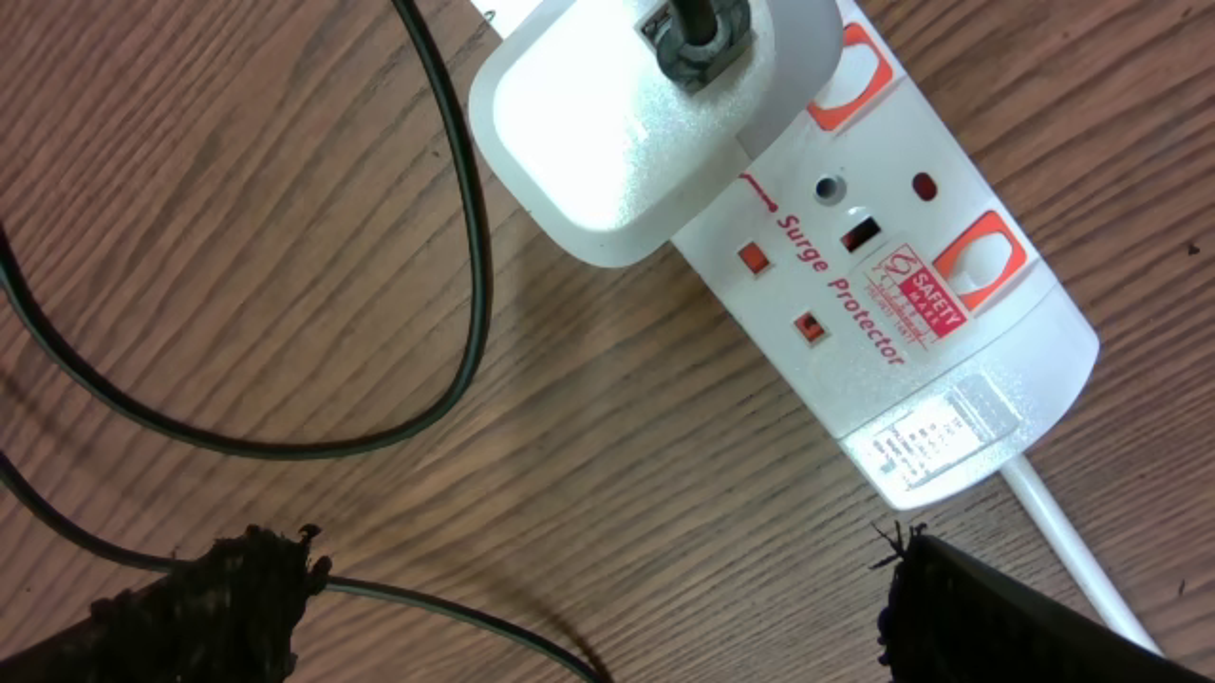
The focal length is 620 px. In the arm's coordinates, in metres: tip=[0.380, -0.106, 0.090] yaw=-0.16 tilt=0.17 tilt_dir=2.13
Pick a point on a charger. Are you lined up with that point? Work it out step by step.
Charger: pixel (608, 133)
Spot straight below the gripper: (639, 360)
Gap right in the picture: about -0.003 m
Gap up in the picture: about 0.064 m
Picture right, in the arm's axes = (cos(yaw), sin(yaw)) = (cos(-0.16), sin(-0.16)) = (0.987, -0.159)
Picture up, in the arm's axes = (-sin(yaw), cos(yaw)) = (0.159, 0.987)
Move = gap right * picture right + gap up * picture up = -0.003 * (0.987, -0.159) + 0.064 * (0.159, 0.987) = (0.007, 0.064) m
New position = tip + move = (0.380, -0.106) + (0.007, 0.064) = (0.387, -0.042) m
Length of the move = sqrt(0.007^2 + 0.064^2) = 0.064 m
Lined up (within 0.02 m)? 0.064 >= 0.02, so no
